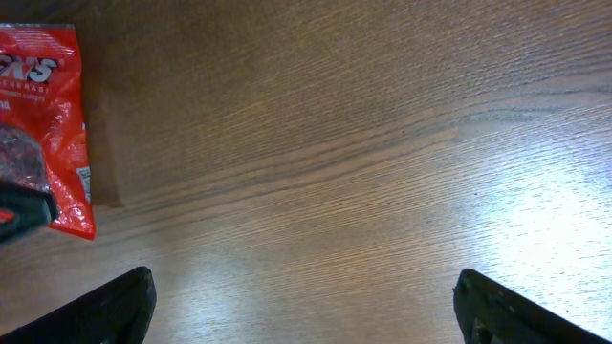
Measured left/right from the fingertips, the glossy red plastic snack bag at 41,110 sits 7.5 inches to the left.
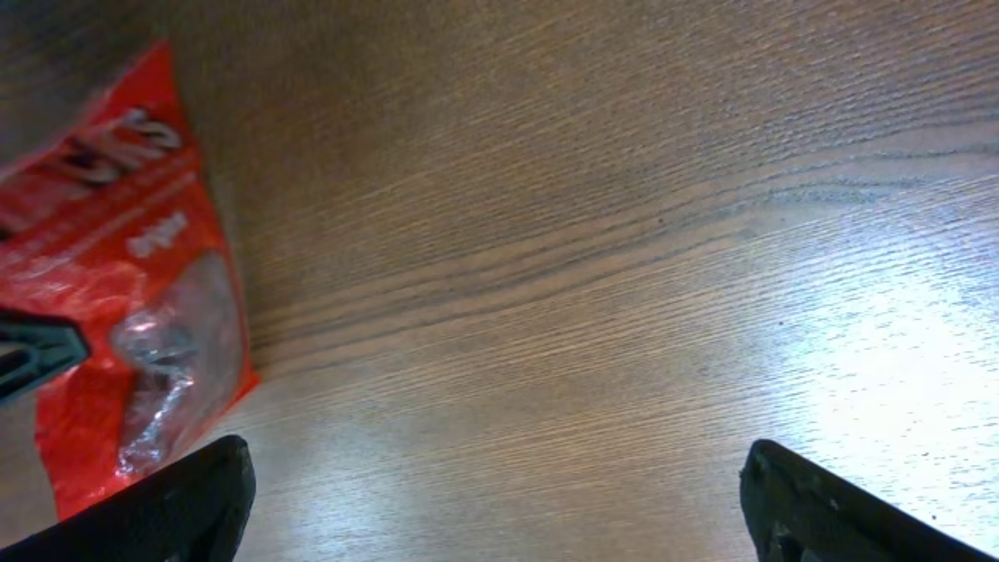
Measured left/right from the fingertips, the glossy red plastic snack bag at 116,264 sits 5.4 inches to the left.
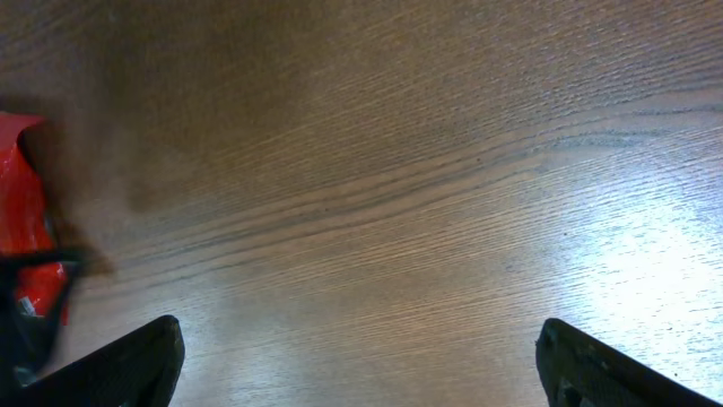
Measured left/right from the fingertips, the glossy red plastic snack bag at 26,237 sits 9.3 inches to the left.
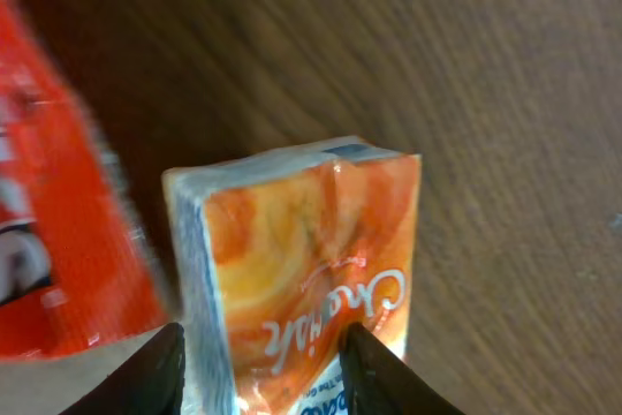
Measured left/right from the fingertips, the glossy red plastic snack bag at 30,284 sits 1.9 inches to the left.
